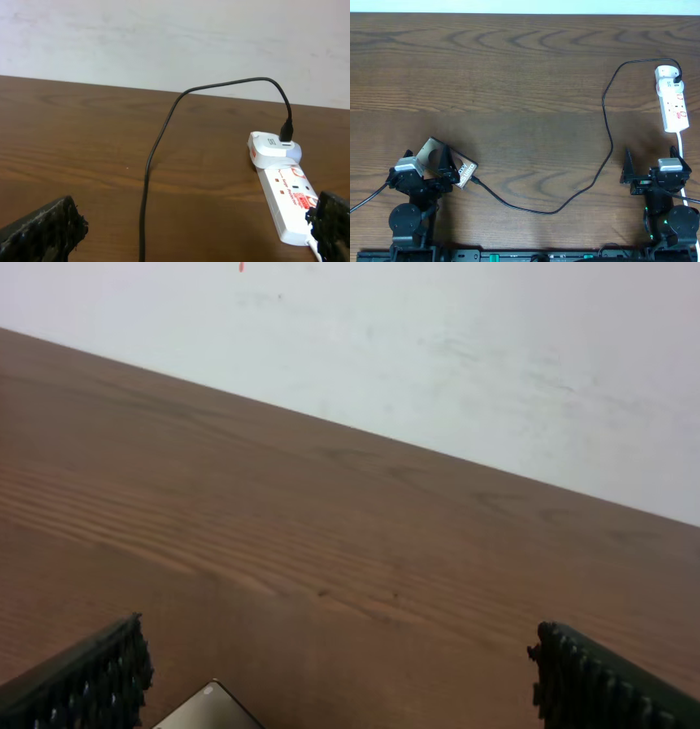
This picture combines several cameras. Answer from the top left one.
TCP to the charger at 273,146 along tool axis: 0.225m.
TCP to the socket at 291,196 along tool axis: 0.167m.
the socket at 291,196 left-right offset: Right 0.128m.
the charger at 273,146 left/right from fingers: Right 0.116m.
